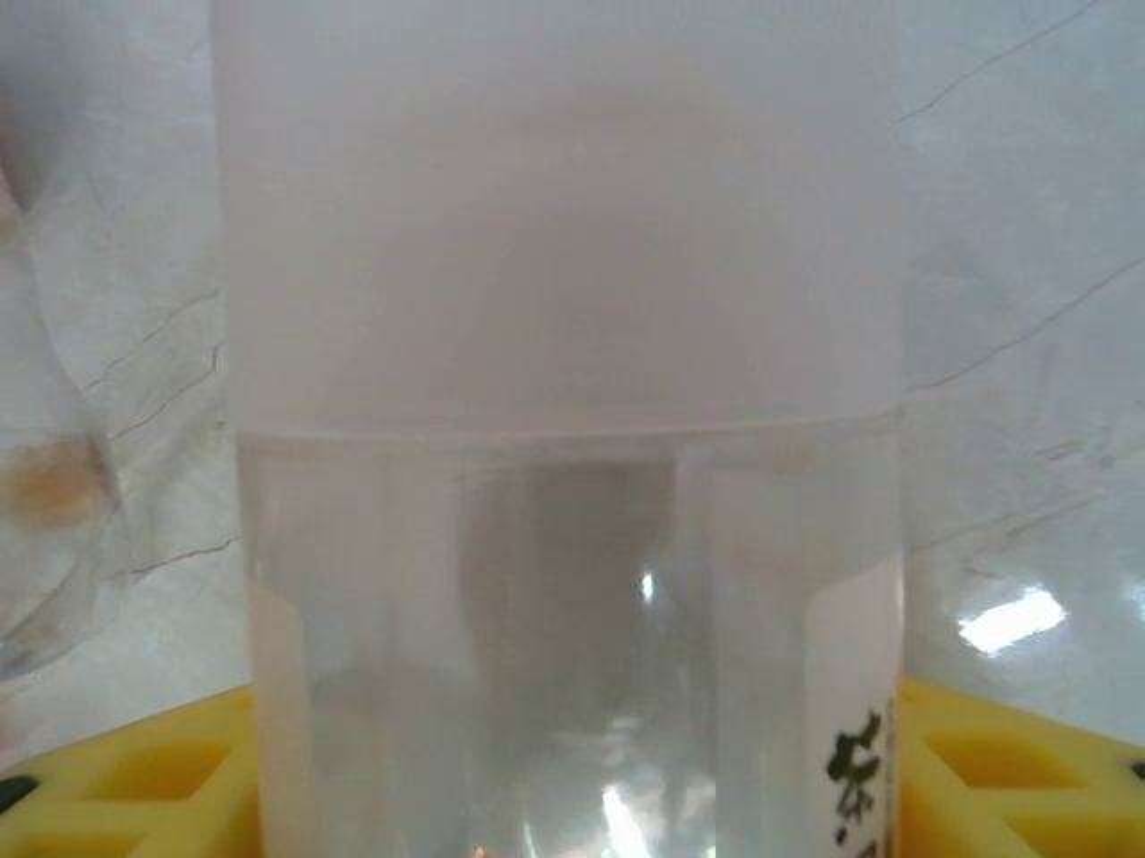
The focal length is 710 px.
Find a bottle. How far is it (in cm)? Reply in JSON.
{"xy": [562, 258], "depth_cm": 8.2}
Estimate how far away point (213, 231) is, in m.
0.110
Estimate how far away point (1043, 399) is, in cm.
8.9
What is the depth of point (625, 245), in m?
0.083
